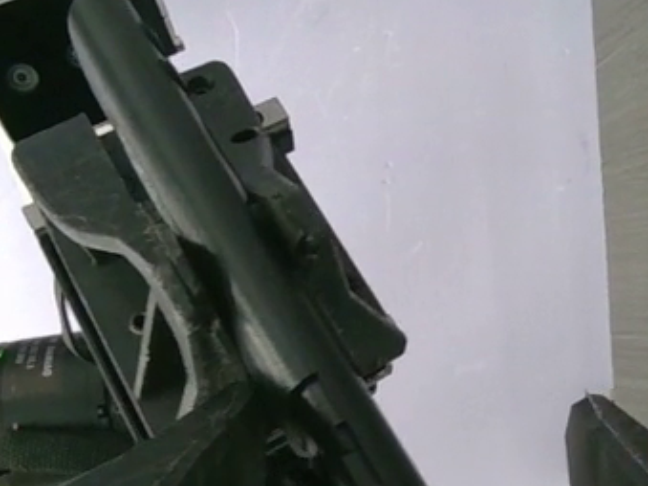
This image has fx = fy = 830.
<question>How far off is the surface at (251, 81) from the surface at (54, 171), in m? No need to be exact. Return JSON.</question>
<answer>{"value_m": 0.54}</answer>
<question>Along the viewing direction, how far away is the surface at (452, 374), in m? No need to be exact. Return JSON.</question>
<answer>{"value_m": 0.75}</answer>
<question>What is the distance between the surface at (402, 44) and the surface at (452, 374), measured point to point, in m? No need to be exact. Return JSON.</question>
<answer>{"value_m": 0.30}</answer>
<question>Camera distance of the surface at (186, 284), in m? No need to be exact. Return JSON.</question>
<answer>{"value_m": 0.14}</answer>
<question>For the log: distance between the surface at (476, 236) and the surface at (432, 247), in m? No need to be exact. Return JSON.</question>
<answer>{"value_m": 0.04}</answer>
